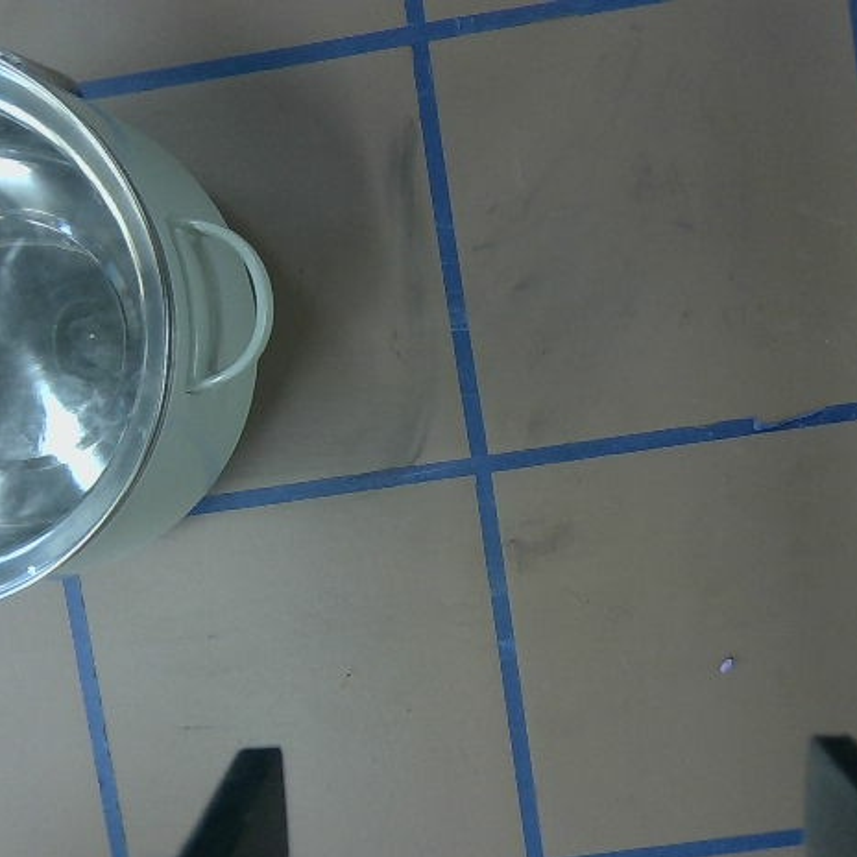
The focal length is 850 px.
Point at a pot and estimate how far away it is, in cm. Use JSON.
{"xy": [78, 313], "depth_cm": 42.9}
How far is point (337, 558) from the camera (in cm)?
48.6
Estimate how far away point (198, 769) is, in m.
0.499
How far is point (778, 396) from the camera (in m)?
0.470
